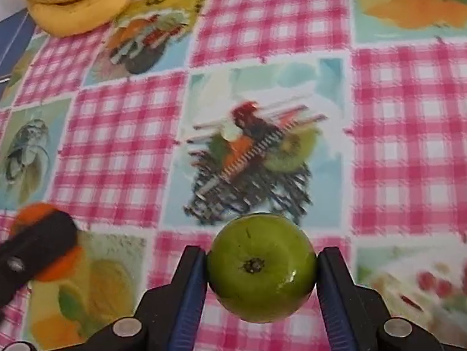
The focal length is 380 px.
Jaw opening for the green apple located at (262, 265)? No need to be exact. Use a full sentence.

The green apple located at (262, 265) is roughly 35 millimetres across.

